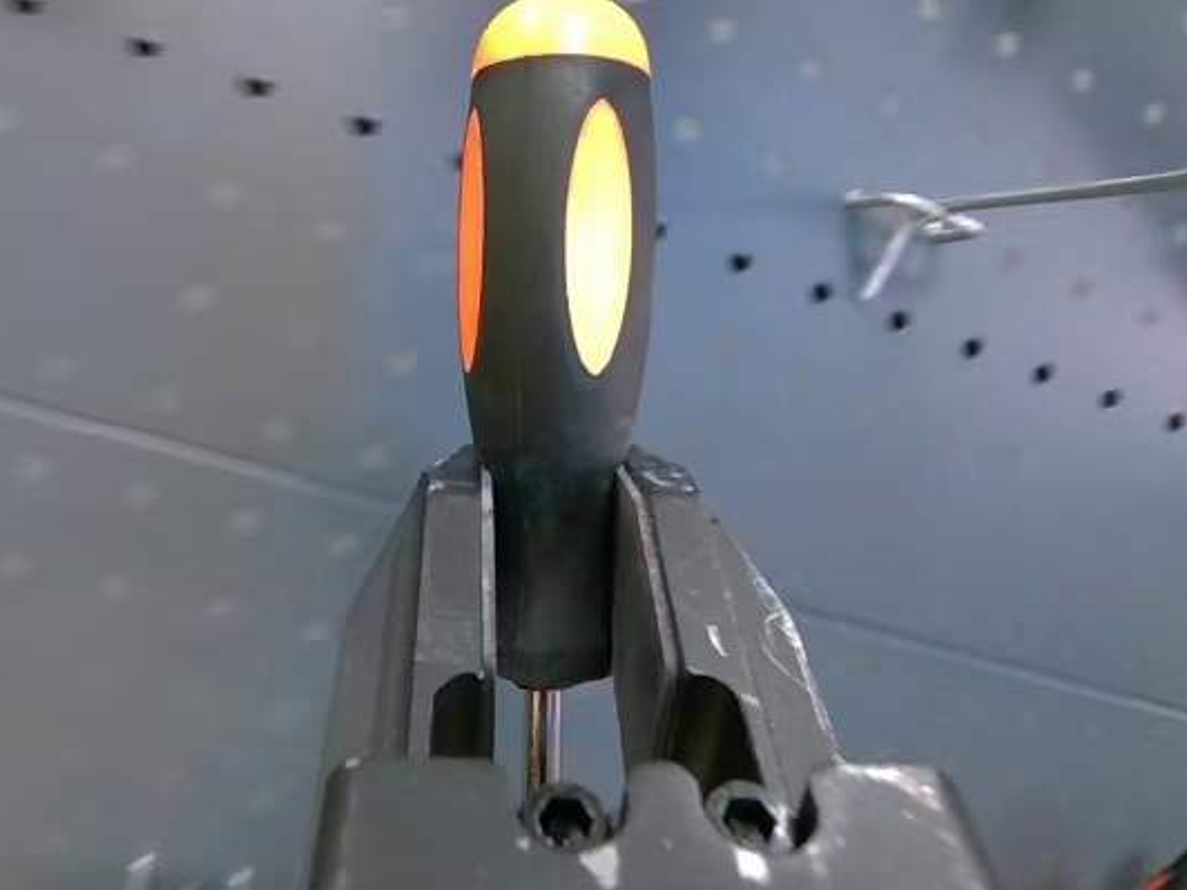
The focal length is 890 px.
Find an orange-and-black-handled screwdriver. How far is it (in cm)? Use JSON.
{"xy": [561, 159], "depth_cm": 10.4}
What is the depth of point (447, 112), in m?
0.208
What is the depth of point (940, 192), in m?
0.234
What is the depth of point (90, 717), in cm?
21.9
